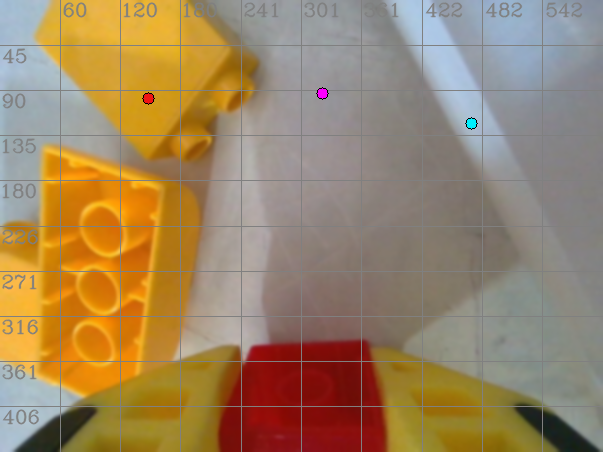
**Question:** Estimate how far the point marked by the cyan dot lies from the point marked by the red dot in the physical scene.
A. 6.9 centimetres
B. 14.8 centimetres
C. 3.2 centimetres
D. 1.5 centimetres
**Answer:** A.

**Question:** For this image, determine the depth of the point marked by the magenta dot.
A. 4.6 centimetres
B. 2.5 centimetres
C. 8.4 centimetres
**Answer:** C.

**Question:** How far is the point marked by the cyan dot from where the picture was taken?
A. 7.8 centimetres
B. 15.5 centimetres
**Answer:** A.

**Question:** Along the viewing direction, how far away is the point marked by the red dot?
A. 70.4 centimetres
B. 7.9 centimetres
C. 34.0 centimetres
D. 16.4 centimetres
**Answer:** B.

